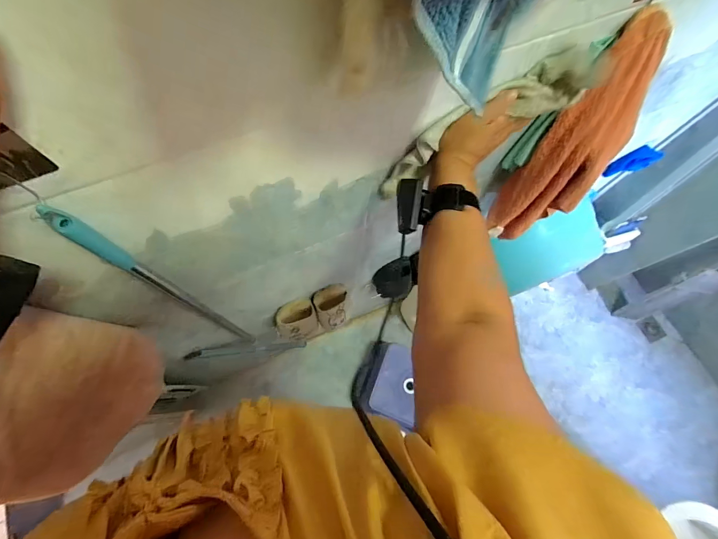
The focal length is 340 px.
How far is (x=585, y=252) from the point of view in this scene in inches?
45.63

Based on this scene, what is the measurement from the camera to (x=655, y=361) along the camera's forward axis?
1.51 m

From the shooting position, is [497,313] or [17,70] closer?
[17,70]

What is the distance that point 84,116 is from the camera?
0.24m

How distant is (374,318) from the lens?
1405mm

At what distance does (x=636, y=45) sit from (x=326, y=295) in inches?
28.48

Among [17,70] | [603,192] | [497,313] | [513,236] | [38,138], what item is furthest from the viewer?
[603,192]

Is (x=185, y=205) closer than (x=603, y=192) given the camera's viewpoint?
Yes

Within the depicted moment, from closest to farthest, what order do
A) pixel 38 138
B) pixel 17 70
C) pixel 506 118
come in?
1. pixel 17 70
2. pixel 38 138
3. pixel 506 118

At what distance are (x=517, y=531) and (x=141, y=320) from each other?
0.59 meters

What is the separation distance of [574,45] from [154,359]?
0.77m

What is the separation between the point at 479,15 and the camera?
0.22 m

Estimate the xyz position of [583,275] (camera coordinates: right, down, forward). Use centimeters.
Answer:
(108.2, 3.0, 166.7)

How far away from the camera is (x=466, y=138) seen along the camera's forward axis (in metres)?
0.45

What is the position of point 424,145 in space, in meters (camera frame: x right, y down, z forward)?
(0.085, -0.164, 0.447)

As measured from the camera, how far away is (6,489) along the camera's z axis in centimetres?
34.2

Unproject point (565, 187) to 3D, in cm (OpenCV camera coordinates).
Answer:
(35.2, -14.1, 58.9)

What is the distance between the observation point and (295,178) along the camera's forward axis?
16.28 inches

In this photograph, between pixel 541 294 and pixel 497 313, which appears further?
pixel 541 294

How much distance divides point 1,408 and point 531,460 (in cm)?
48.8

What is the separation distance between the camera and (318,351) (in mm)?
1409

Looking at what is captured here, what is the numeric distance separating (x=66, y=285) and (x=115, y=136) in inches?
10.06

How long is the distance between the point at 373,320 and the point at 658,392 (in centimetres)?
122.4
